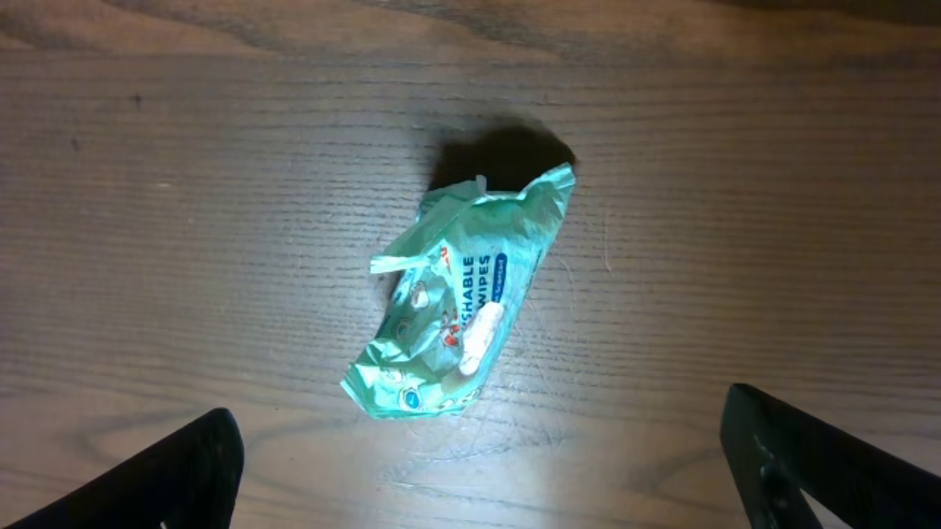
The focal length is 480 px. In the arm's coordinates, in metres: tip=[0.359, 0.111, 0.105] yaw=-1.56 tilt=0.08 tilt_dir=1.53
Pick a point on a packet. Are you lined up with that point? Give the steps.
Packet: pixel (459, 296)
Going straight down, the gripper lands at: (484, 280)
Gap right in the picture ≈ -0.008 m
Gap up in the picture ≈ -0.005 m
Picture right, in the arm's axes = (cos(yaw), sin(yaw)) = (cos(-1.56), sin(-1.56)) = (0.011, -1.000)
Picture up, in the arm's axes = (-sin(yaw), cos(yaw)) = (1.000, 0.011)
Move = gap right * picture right + gap up * picture up = -0.008 * (0.011, -1.000) + (-0.005) * (1.000, 0.011) = (-0.005, 0.008) m
Goal = tip + move = (0.359, 0.111) + (-0.005, 0.008) = (0.354, 0.119) m
Length of the move = sqrt((-0.005)^2 + 0.008^2) = 0.009 m
Lined up (within 0.02 m)? 0.009 < 0.02, so yes
